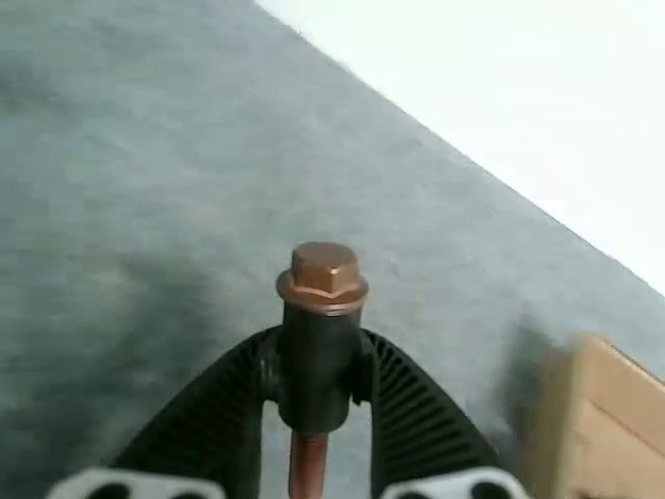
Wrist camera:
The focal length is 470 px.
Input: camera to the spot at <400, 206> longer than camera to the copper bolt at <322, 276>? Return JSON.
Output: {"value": true}
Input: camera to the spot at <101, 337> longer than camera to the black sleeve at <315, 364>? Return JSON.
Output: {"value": true}
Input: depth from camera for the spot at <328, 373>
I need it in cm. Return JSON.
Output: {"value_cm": 11.1}
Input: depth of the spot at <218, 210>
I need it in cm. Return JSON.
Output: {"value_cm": 26.2}
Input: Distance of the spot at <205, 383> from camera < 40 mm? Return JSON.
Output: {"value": false}
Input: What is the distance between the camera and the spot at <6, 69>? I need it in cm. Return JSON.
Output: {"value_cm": 26.2}
